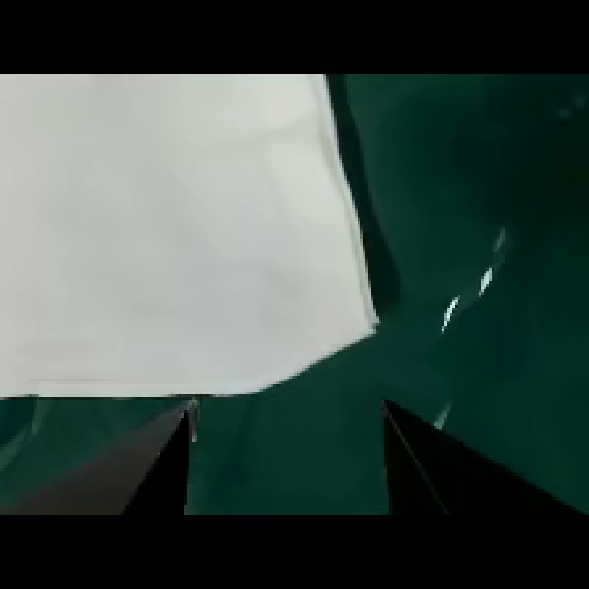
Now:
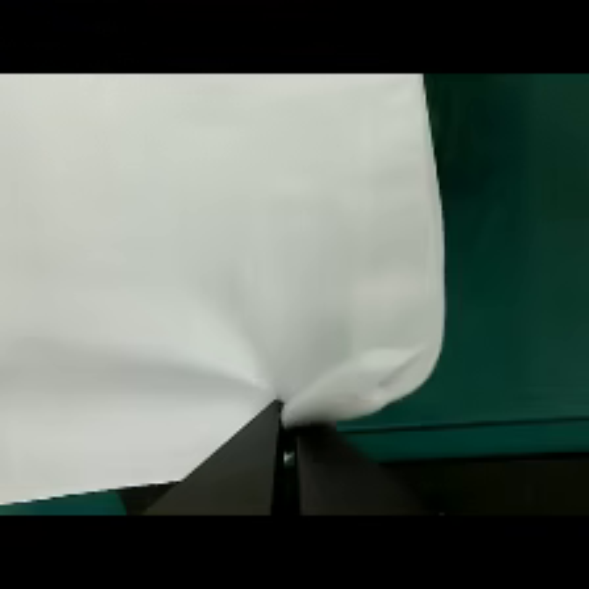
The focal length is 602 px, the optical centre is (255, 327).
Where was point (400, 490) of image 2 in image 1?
on the gripper
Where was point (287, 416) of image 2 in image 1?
on the gripper
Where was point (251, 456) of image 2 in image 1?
on the gripper
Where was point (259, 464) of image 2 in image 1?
on the gripper
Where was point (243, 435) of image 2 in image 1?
on the gripper
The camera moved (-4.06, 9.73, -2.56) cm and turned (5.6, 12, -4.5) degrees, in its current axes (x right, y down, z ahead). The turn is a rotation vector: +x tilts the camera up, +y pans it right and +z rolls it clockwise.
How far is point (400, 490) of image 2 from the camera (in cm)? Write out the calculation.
Match in image 1: it moves with the camera, so can't triangulate
Depth ~ 11.1 cm
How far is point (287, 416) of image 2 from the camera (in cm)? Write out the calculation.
Match in image 1: it moves with the camera, so can't triangulate
Depth ~ 15.3 cm
